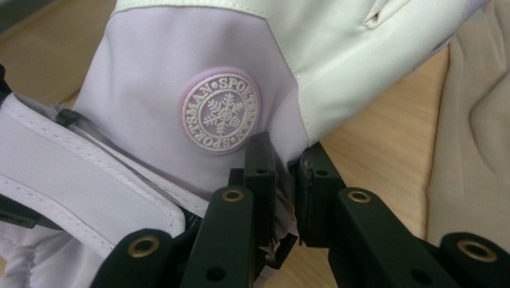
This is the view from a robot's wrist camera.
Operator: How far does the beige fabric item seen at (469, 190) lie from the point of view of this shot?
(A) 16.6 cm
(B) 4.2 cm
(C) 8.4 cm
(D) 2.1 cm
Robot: A
